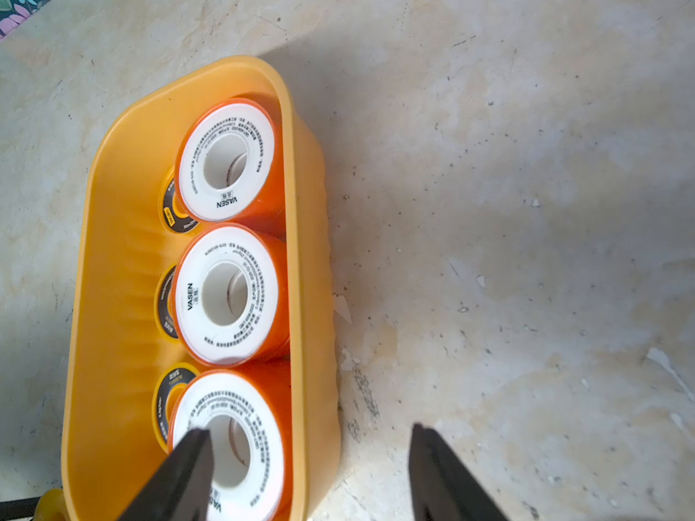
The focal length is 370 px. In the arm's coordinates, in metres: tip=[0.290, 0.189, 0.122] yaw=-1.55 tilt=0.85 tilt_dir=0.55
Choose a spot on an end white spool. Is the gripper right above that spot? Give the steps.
End white spool: pixel (222, 406)
Going straight down, the gripper lands at: (407, 396)
Offset right in the image ≈ -0.072 m
Offset up in the image ≈ -0.003 m
Image right, in the arm's axes = (cos(yaw), sin(yaw)) = (cos(-1.55), sin(-1.55)) = (0.021, -1.000)
Image up, in the arm's axes = (-sin(yaw), cos(yaw)) = (1.000, 0.021)
Move = offset right × image right + offset up × image up = -0.072 × (0.021, -1.000) + (-0.003) × (1.000, 0.021) = (-0.005, 0.072) m
New position = tip + move = (0.290, 0.189) + (-0.005, 0.072) = (0.285, 0.261) m
Distance to move = √((-0.005)² + 0.072²) = 0.072 m
Lined up (within 0.02 m)? 0.072 ≥ 0.02, so no
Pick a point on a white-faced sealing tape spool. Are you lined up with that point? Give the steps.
White-faced sealing tape spool: pixel (229, 282)
Going straight down, the gripper lands at: (407, 396)
Offset right in the image ≈ -0.078 m
Offset up in the image ≈ 0.054 m
Image right, in the arm's axes = (cos(yaw), sin(yaw)) = (cos(-1.55), sin(-1.55)) = (0.021, -1.000)
Image up, in the arm's axes = (-sin(yaw), cos(yaw)) = (1.000, 0.021)
Move = offset right × image right + offset up × image up = -0.078 × (0.021, -1.000) + 0.054 × (1.000, 0.021) = (0.052, 0.079) m
New position = tip + move = (0.290, 0.189) + (0.052, 0.079) = (0.342, 0.268) m
Distance to move = √(0.052² + 0.079²) = 0.095 m
Lined up (within 0.02 m)? 0.095 ≥ 0.02, so no
